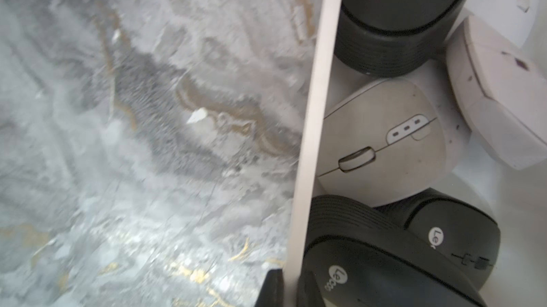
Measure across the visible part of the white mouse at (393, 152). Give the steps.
Real size ≈ 5.9 cm
Edges: (366, 85), (410, 195)
Size in pixels = √((410 - 366)² + (195 - 85)²) = 118 px
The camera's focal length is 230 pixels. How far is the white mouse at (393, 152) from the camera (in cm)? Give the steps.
Distance from the camera = focal length · real size / size in pixels = 230 · 5.9 / 118 = 11.5 cm
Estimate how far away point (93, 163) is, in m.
0.14
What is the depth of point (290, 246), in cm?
8.6
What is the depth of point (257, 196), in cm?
15.1
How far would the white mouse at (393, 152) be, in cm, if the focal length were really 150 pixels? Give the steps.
Distance from the camera = focal length · real size / size in pixels = 150 · 5.9 / 118 = 7.5 cm
